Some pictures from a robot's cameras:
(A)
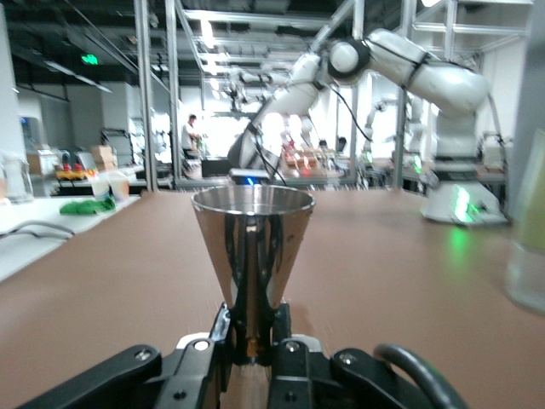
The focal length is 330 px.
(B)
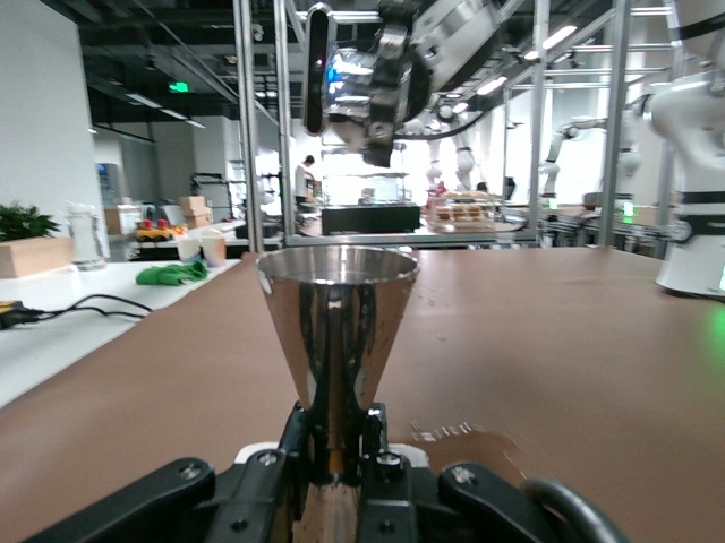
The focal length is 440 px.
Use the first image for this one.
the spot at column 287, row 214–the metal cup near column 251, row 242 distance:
0.6 in
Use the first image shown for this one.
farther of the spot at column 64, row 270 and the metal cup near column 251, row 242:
the spot at column 64, row 270
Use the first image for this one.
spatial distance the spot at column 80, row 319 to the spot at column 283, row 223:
16.7 in
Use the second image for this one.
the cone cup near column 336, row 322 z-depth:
4.3 in
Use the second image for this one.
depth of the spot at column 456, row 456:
13.3 in
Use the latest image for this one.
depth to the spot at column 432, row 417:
15.6 in
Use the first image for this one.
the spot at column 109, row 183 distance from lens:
53.0 in
